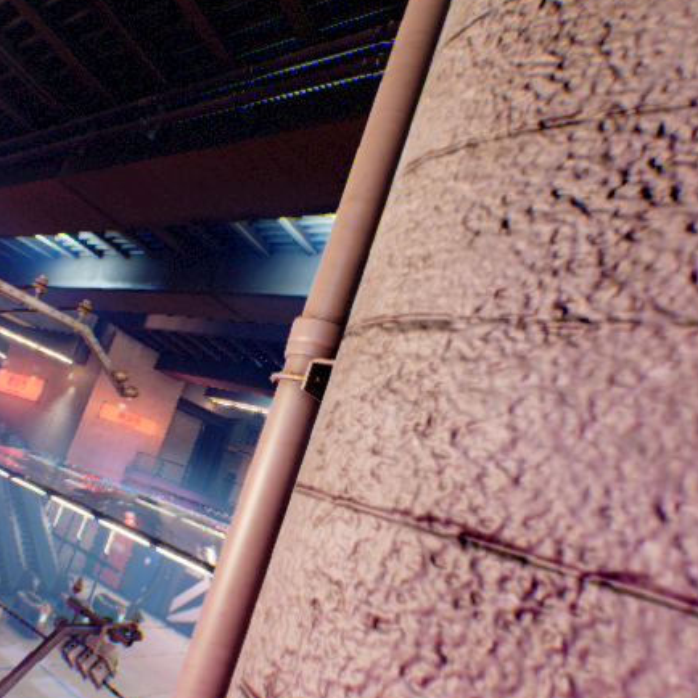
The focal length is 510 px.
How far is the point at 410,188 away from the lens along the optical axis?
1.27 meters

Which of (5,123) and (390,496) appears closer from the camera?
(390,496)

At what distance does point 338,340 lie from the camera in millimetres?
1647

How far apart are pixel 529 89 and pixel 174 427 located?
41.1 m

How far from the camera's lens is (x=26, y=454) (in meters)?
19.6

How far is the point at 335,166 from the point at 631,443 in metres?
8.88

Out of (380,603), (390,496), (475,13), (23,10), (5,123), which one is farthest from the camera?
(5,123)

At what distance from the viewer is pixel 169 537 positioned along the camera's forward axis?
26.3 metres

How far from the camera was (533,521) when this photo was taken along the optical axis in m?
0.79

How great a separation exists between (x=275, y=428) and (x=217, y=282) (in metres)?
15.7

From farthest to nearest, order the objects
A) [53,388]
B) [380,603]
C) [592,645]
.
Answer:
[53,388], [380,603], [592,645]

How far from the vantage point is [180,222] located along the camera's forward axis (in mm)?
12586

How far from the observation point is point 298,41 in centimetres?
864

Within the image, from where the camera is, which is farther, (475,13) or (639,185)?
(475,13)

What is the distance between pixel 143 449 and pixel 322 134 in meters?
30.1

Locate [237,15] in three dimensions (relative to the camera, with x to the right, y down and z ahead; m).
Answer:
(-1.88, -5.37, 9.03)

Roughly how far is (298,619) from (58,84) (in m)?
14.3

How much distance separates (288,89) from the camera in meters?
8.49

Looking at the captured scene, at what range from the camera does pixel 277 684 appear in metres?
0.88

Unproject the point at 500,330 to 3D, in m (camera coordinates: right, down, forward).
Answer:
(0.27, -0.03, 0.95)

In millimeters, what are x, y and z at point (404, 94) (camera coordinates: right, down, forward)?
(182, -871, 1945)

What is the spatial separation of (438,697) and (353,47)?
29.1 ft

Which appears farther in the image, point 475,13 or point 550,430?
point 475,13
